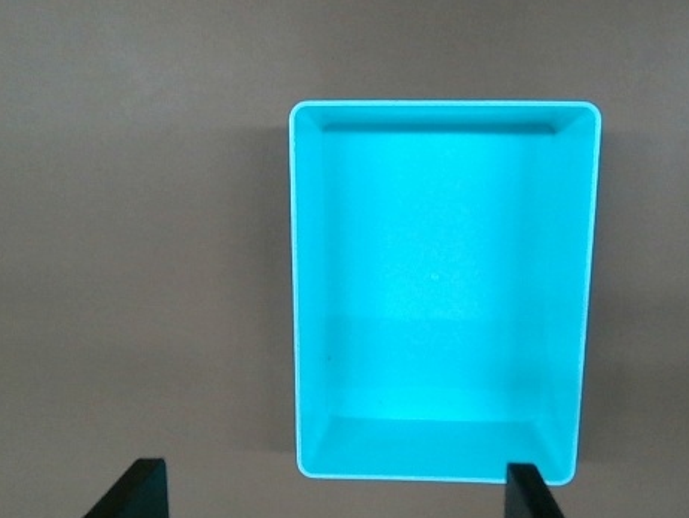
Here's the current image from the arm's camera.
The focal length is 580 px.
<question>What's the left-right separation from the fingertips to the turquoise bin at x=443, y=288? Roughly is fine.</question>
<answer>8 centimeters to the right</answer>
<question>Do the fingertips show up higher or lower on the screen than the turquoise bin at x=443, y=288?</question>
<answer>lower</answer>
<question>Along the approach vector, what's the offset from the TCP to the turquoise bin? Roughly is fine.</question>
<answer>41 centimeters</answer>
